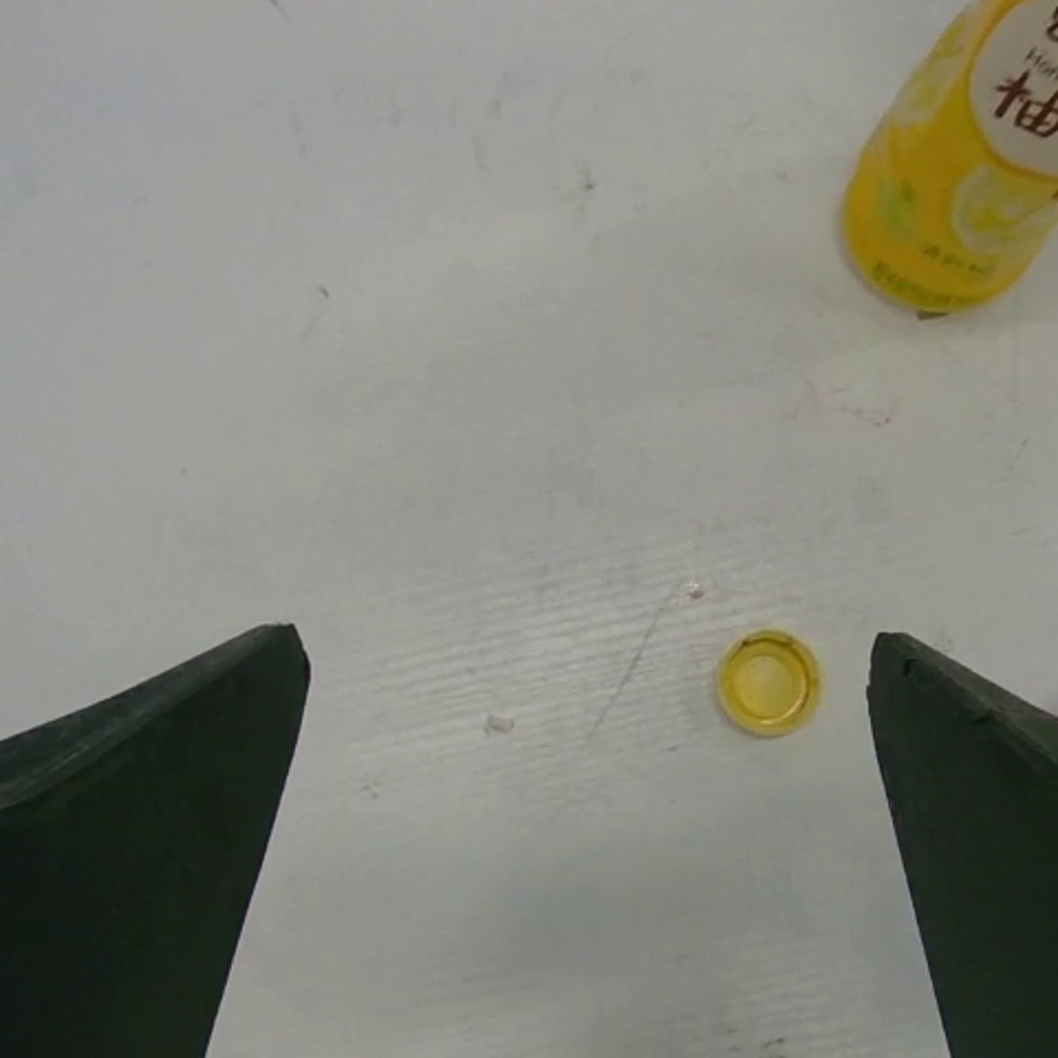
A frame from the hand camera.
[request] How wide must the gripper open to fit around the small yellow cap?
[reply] Approx. 3.0 cm
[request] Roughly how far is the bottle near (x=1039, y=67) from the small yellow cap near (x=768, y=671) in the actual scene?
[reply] Approx. 17.1 cm
